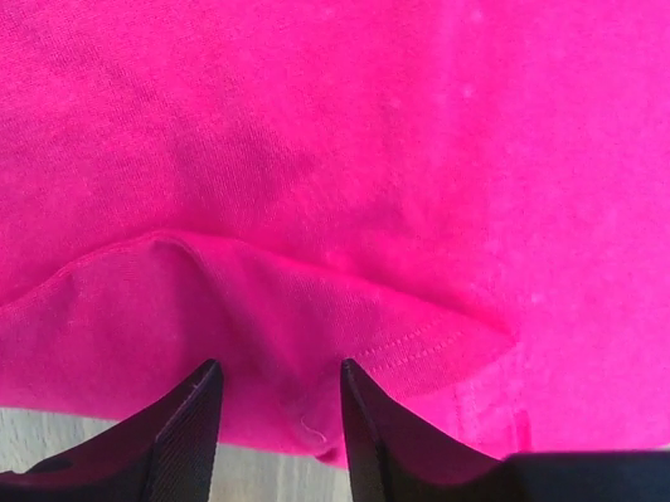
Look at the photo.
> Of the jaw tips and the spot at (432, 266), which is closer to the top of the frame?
The spot at (432, 266).
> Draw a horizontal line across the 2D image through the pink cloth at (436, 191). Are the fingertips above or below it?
Below.
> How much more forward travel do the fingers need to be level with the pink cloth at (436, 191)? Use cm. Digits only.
3.8
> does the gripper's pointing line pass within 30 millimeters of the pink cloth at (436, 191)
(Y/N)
N.
